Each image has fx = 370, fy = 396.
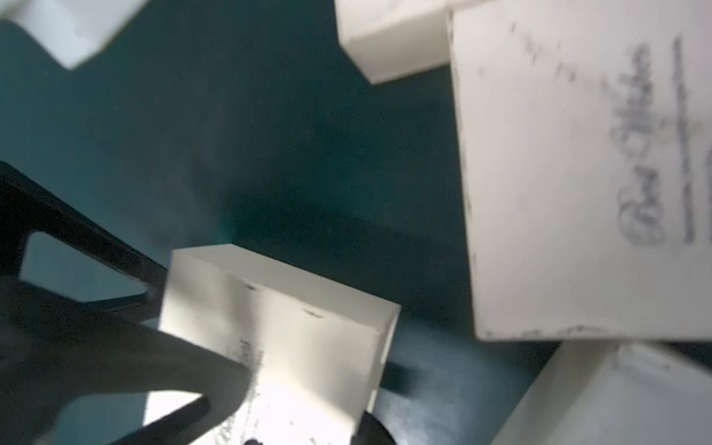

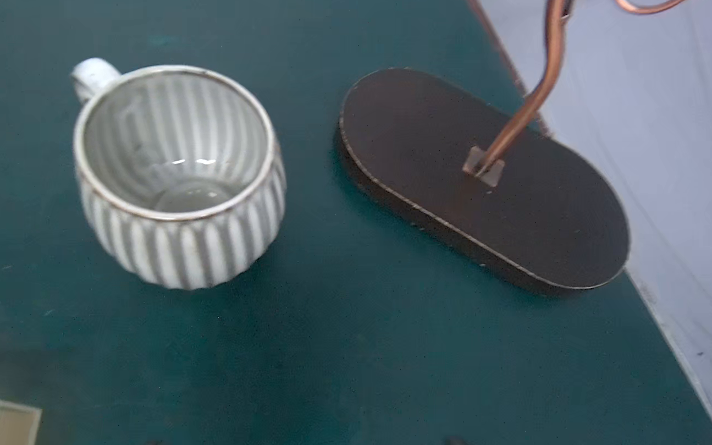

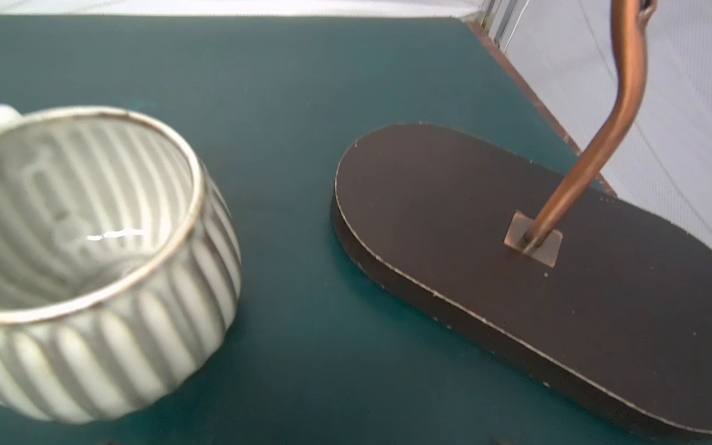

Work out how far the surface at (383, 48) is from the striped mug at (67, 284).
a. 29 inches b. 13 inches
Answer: b
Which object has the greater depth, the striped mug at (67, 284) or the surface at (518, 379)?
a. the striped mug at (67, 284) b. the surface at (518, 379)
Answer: b
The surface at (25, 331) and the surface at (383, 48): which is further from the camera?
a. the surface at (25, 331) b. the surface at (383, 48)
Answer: b
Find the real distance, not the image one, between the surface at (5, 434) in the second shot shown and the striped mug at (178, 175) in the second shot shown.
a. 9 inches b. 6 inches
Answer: b
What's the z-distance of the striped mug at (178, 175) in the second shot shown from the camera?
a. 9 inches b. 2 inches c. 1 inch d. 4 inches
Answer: a
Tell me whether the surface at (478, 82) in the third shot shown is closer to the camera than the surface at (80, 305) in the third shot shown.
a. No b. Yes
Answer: a
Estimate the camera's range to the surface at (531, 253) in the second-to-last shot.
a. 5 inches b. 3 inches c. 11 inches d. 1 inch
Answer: c
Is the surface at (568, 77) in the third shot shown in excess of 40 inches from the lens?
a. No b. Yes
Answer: a
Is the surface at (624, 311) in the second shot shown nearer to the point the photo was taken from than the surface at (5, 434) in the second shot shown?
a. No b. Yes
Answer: a
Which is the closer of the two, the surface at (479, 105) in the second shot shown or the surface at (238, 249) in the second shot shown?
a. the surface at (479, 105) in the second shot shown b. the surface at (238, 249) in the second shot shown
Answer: b
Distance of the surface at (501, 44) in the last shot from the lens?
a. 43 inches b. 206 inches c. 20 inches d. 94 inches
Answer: c
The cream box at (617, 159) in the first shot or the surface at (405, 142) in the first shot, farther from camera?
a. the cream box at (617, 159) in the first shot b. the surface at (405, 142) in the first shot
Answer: b
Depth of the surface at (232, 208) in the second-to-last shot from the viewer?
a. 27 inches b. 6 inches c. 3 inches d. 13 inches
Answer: b
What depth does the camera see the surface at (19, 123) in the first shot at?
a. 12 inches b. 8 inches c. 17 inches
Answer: b
